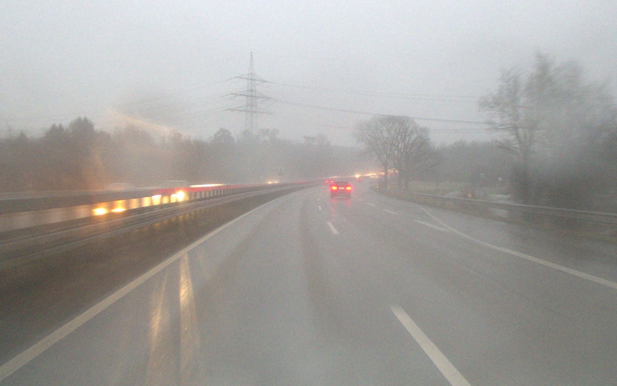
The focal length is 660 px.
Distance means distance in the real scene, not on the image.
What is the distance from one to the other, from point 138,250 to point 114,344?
750cm

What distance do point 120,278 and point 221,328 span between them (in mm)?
3796

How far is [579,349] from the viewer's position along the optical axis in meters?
6.27

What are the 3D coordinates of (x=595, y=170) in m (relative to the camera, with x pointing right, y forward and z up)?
(13.38, 30.96, 0.98)

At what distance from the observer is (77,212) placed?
37.3 ft

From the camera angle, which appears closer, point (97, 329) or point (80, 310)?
point (97, 329)

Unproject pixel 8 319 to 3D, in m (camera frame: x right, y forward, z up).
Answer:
(-3.17, 7.02, -1.27)

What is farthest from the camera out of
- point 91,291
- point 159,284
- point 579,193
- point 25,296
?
point 579,193

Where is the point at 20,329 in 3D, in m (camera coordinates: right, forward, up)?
(-2.85, 6.59, -1.28)

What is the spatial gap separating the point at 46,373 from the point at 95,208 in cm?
770

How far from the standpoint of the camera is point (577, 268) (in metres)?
12.4

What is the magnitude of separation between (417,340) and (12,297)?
5294mm

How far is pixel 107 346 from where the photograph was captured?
6.08m

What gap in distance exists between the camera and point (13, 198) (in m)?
8.53

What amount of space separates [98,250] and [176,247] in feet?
7.43

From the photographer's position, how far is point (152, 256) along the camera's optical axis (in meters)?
12.9

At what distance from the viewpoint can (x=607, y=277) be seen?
11345 mm

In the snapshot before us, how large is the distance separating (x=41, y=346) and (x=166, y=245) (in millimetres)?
8994

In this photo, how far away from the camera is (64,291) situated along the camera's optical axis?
8.71 m

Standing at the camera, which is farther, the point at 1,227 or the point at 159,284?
the point at 159,284

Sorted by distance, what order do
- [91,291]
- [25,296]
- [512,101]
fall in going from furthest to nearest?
[512,101]
[91,291]
[25,296]

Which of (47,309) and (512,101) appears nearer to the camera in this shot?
(47,309)

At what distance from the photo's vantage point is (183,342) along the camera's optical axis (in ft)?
20.9
